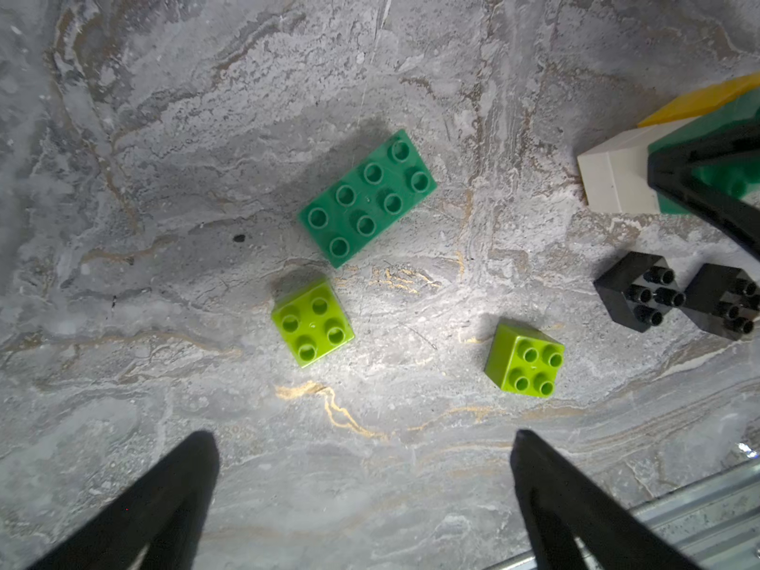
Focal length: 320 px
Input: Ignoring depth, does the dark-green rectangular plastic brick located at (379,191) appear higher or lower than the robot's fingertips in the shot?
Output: higher
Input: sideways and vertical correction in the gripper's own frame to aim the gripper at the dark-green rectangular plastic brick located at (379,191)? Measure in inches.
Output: 0.2 in to the right / 2.1 in up
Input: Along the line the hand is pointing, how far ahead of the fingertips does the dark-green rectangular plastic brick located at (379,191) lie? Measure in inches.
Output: 3.4 in
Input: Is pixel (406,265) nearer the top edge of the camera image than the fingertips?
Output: yes
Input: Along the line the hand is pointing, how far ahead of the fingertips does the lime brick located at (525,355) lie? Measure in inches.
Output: 3.0 in
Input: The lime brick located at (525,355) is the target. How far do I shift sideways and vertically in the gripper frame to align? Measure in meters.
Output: 0.087 m to the right / 0.029 m down
